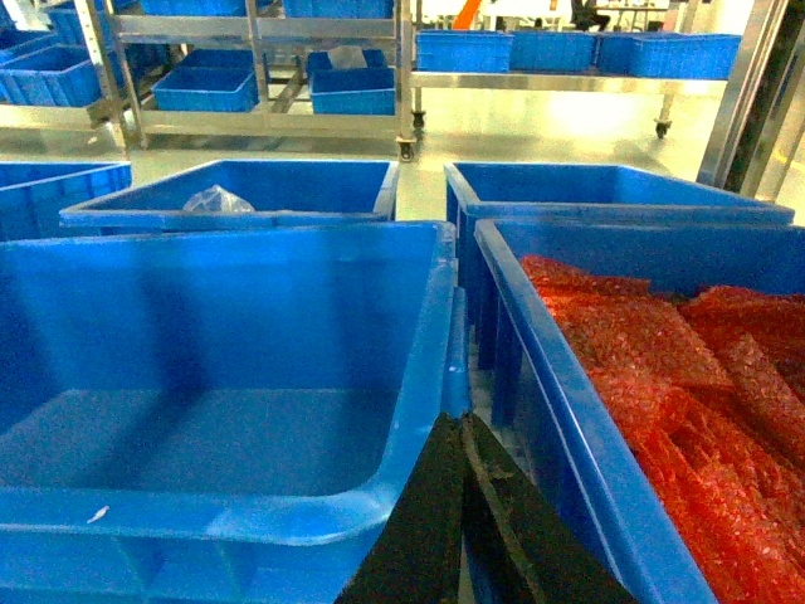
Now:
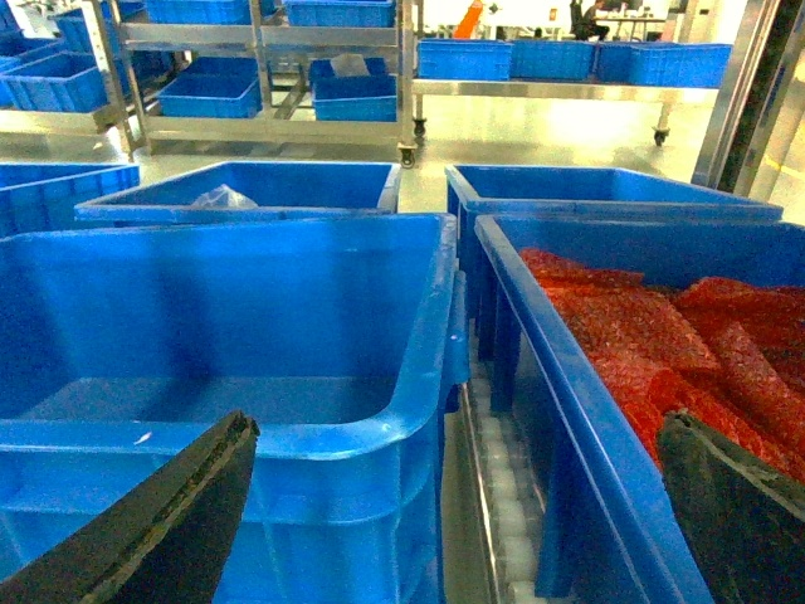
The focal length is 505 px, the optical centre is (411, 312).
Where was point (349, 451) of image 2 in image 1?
[332, 534]
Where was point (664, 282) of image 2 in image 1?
[671, 288]
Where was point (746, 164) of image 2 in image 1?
[755, 158]
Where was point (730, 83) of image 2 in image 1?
[739, 76]
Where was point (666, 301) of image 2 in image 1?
[673, 310]
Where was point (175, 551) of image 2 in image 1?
on the gripper
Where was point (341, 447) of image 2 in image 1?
[324, 529]
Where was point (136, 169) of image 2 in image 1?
[128, 168]
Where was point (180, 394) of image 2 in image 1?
[170, 409]
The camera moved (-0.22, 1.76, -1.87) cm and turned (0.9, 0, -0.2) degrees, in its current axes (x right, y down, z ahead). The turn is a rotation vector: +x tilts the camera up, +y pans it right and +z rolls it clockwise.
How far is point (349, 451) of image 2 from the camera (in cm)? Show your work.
In image 1: (332, 534)
Lens distortion: small
Without the rotation = (332, 534) rotated by (-0.9, 0, 0.2) degrees = (331, 543)
Shift in y = 543 - 451 = 92 px
Pixels from centre = 543 - 312 = 231 px
Depth = (focal length × move down - pixels from centre × move ahead) / shift = (505 × 1.76 - 231 × (-1.87)) / 92 = (888.8 - (-431.97)) / 92 = 1320.77 / 92 = 14.4 cm
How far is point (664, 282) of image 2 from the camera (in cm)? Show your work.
In image 1: (671, 288)
Lens distortion: small
Without the rotation = (671, 288) rotated by (-0.9, 0, 0.2) degrees = (671, 297)
Shift in y = 297 - 282 = 15 px
Pixels from centre = 297 - 312 = -15 px
Depth = (focal length × move down - pixels from centre × move ahead) / shift = (505 × 1.76 - (-15) × (-1.87)) / 15 = (888.8 - 28.05) / 15 = 860.75 / 15 = 57.4 cm
